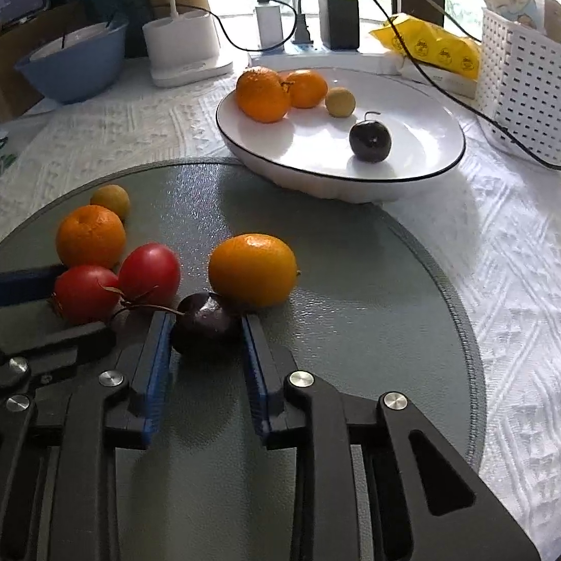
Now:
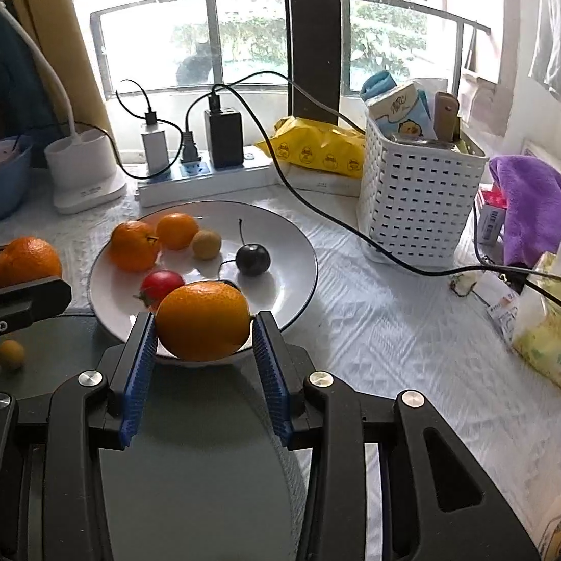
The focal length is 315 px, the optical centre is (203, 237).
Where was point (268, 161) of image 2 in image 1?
[383, 50]
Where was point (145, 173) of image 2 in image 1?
[256, 46]
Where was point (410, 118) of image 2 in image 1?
[526, 13]
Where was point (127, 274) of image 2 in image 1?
[255, 123]
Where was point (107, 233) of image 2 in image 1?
[219, 98]
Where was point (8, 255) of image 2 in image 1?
moved
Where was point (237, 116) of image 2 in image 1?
[354, 0]
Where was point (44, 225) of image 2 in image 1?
[141, 97]
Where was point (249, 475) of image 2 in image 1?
[423, 342]
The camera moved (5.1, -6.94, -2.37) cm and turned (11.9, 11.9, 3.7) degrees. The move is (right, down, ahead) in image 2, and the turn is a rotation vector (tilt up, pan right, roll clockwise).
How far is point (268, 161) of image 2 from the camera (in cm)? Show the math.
Match in image 1: (383, 50)
Lens distortion: too large to triangulate
Depth by eye ≈ 37.1 cm
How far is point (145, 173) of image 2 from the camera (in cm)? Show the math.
Match in image 1: (256, 46)
Lens distortion: too large to triangulate
Depth by eye ≈ 38.3 cm
